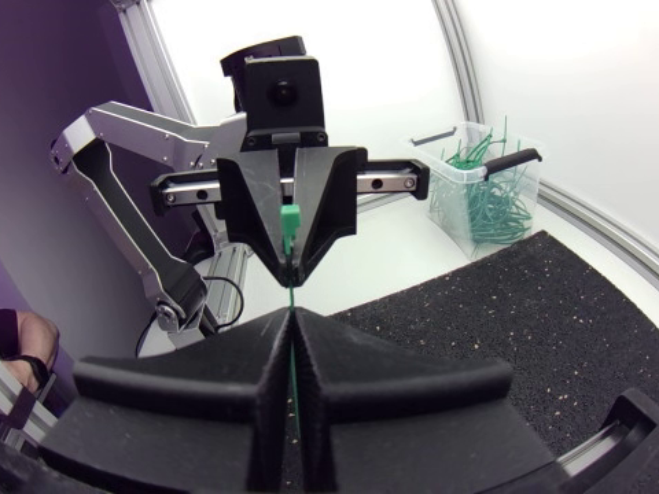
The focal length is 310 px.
What's the distance from my viewpoint to the spot at pixel (420, 52) in cm? Tell me briefly.
=> Roughly 65.9 cm from the viewpoint.
I'd like to know the distance between the spot at pixel (179, 201) and the spot at pixel (264, 312). [cm] Tell me briefly.
=> approx 42.1 cm
How far off is the spot at pixel (102, 303) from the spot at pixel (357, 286) in cm? Tell me briefly.
=> Just about 148.5 cm.
What's the camera's distance to the spot at pixel (103, 345) in cm? Tell me briefly.
=> 125.0 cm.
camera to the spot at pixel (357, 286) distance pls
[cm] Answer in a sentence.
=> I'd estimate 55.1 cm.
Work out how far the spot at pixel (264, 312) is from the camera's viewpoint. [cm] Tell me briefly.
=> Somewhere near 56.0 cm.
Which one's nearer, the spot at pixel (179, 201) or the spot at pixel (352, 120)? Tell me briefly.
=> The spot at pixel (179, 201).
Q: distance between the spot at pixel (420, 52) and the spot at pixel (103, 345) in cm? Tell me briefly.
=> roughly 182.5 cm
